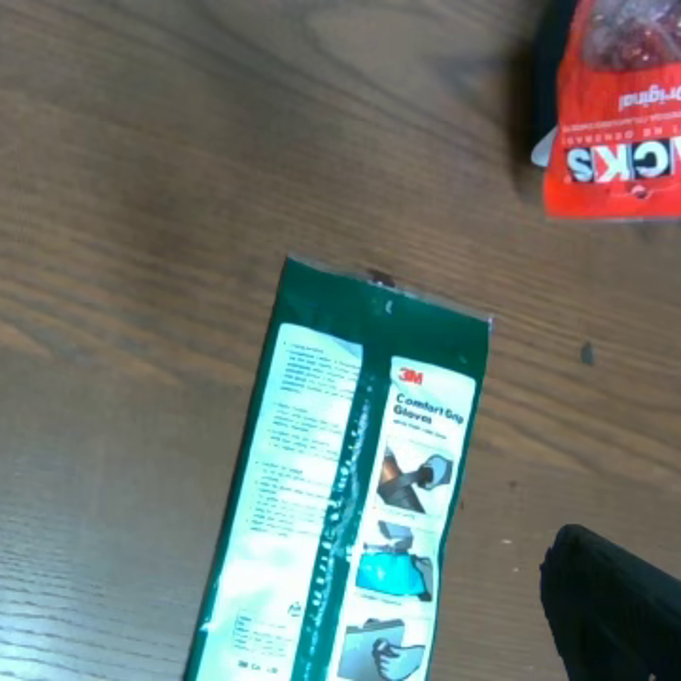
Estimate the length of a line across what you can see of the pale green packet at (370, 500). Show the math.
Real span: about 13.1 cm
Edges: (236, 468), (450, 519)
Apparent span = sqrt((450 - 236)^2 + (519 - 468)^2) = 220 px
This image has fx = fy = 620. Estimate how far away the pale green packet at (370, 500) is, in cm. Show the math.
Depth = focal length * real span / apparent span = 620 * 13.1 / 220 = 36.9 cm
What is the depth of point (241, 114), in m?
0.38
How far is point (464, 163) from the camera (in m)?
0.42
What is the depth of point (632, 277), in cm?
43.5
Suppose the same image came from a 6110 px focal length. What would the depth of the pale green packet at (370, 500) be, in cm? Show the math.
Depth = focal length * real span / apparent span = 6110 * 13.1 / 220 = 363.8 cm
